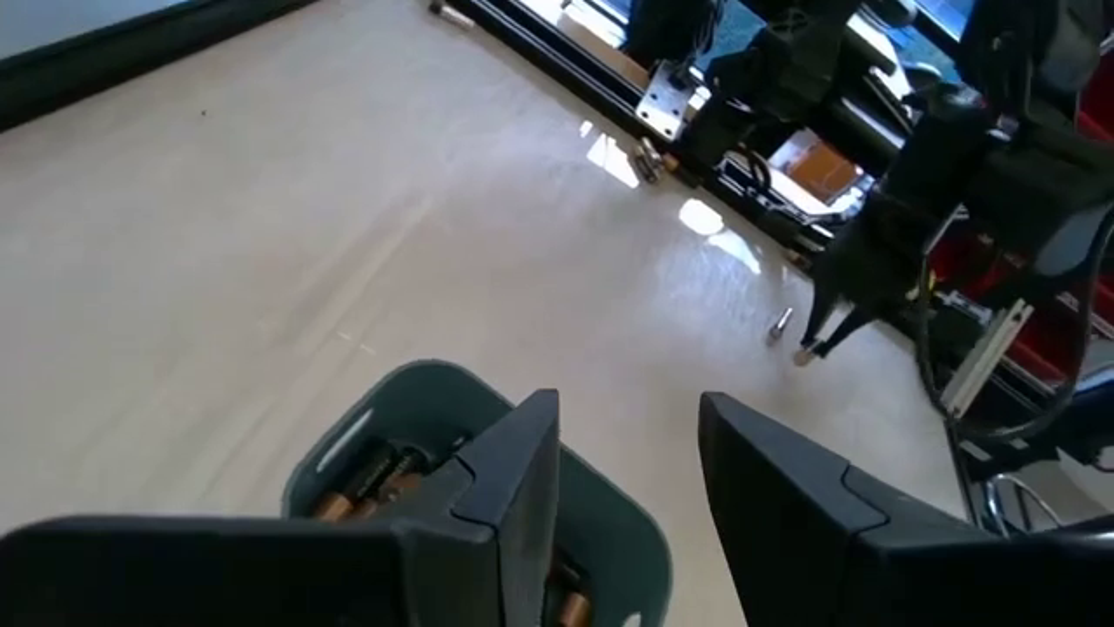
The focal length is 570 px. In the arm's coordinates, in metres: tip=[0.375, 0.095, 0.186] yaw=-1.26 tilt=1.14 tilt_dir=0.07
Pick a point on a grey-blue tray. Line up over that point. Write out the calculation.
Grey-blue tray: at (376, 427)
Spot straight below the gripper: below the image
Offset right in the image ≈ -0.025 m
Offset up in the image ≈ 0.073 m
Image right, in the arm's axes = (cos(yaw), sin(yaw)) = (cos(-1.26), sin(-1.26)) = (0.306, -0.952)
Image up, in the arm's axes = (-sin(yaw), cos(yaw)) = (0.952, 0.306)
Move = offset right × image right + offset up × image up = -0.025 × (0.306, -0.952) + 0.073 × (0.952, 0.306) = (0.062, 0.046) m
Goal = tip + move = (0.375, 0.095) + (0.062, 0.046) = (0.437, 0.141) m
Distance to move = √(0.062² + 0.046²) = 0.077 m
Already lined up (within 0.02 m)? 0.077 ≥ 0.02, so no
